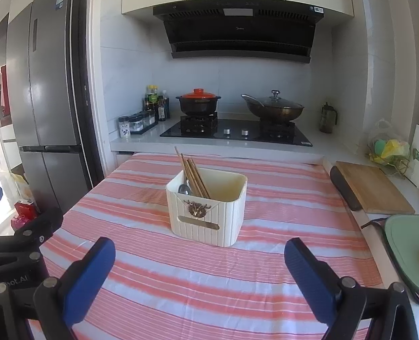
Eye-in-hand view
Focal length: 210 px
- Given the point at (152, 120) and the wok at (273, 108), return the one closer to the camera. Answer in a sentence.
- Of the point at (152, 120) and the wok at (273, 108), the camera is closer to the wok at (273, 108).
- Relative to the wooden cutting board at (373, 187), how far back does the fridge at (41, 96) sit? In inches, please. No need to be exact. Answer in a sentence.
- Relative to the wooden cutting board at (373, 187), the fridge at (41, 96) is further back by 14 inches.
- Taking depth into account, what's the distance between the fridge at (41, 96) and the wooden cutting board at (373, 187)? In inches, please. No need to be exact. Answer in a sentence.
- The real-world distance between the fridge at (41, 96) and the wooden cutting board at (373, 187) is approximately 64 inches.
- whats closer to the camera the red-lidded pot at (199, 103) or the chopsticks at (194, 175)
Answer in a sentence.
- In this photo, of the red-lidded pot at (199, 103) and the chopsticks at (194, 175), the one closer to the camera is the chopsticks.
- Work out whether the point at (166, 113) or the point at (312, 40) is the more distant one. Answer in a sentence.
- Ranking the point at (166, 113) and the point at (312, 40) by depth, the farther comes out as the point at (166, 113).
